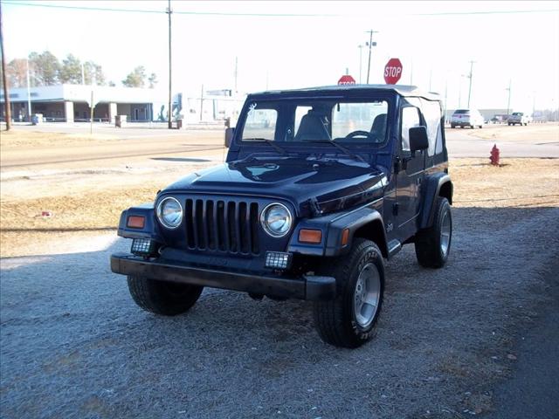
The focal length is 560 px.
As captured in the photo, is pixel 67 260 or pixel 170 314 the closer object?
pixel 170 314

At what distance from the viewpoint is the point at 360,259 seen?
4.07 m

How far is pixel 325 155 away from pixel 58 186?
978 cm

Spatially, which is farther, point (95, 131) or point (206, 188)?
point (95, 131)

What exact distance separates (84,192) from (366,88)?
858cm

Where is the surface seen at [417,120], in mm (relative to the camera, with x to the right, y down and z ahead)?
(1418, -908, 5750)

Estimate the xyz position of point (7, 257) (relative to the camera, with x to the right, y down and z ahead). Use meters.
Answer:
(-3.60, 0.63, 7.43)

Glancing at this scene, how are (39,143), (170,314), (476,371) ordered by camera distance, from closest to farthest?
(476,371) → (170,314) → (39,143)

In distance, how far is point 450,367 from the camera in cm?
389

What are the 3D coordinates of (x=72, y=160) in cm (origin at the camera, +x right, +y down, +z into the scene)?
(-736, -175, 1992)

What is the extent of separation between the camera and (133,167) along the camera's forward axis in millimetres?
17172

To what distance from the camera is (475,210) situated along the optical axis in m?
10.1

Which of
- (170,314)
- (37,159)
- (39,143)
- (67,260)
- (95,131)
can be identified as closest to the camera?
(170,314)

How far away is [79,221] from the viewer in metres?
9.48

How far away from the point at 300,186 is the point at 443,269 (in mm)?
3048

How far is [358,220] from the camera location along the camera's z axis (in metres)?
4.05

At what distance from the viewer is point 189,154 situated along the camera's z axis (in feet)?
73.8

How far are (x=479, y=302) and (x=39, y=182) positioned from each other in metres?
11.8

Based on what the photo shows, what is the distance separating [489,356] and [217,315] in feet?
7.60

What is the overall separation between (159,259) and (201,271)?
0.49m

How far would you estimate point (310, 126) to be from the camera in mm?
5340

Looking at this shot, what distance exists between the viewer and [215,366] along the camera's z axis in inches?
160

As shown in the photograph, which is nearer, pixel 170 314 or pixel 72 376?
pixel 72 376
